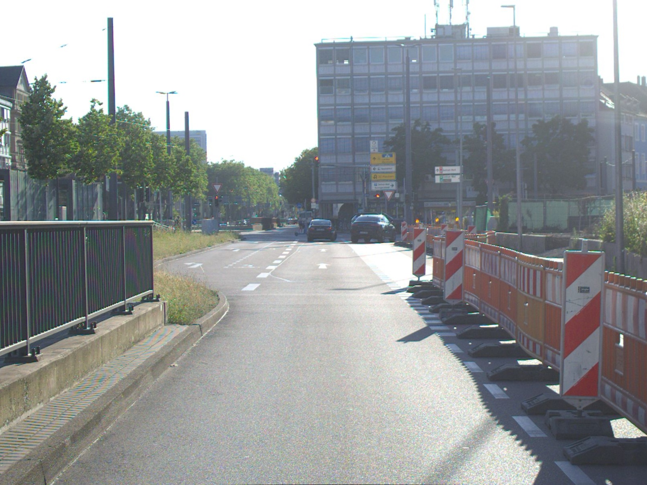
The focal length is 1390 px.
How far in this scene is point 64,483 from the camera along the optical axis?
7974mm

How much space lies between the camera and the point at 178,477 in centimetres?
817

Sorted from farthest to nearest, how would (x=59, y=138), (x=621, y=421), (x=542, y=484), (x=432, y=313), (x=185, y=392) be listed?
1. (x=59, y=138)
2. (x=432, y=313)
3. (x=185, y=392)
4. (x=621, y=421)
5. (x=542, y=484)

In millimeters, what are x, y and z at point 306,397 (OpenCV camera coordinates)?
(-146, 1307, 11768)

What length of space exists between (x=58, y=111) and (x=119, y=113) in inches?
398

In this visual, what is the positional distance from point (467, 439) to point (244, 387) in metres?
3.28

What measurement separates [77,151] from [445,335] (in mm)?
26517

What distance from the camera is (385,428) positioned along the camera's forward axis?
1011 cm

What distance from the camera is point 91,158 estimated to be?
51.8 m

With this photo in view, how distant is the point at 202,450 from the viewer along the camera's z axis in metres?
9.15

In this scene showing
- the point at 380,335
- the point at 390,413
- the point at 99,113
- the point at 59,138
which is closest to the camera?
the point at 390,413

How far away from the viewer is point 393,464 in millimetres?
8665

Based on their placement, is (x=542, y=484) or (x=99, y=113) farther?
(x=99, y=113)

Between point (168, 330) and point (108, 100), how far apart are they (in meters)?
36.7

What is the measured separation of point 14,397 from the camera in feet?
28.6

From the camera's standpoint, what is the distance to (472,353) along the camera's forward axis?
15618mm

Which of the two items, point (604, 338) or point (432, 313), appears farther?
point (432, 313)

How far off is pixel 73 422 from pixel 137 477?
1.42 meters

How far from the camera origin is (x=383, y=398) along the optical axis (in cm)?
1177

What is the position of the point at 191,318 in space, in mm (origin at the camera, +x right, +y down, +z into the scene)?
(-1713, 974, 17928)

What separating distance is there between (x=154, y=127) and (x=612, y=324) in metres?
53.9

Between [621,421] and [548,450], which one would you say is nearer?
[548,450]

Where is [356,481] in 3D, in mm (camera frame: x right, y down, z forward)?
(192, 1391, 8128)
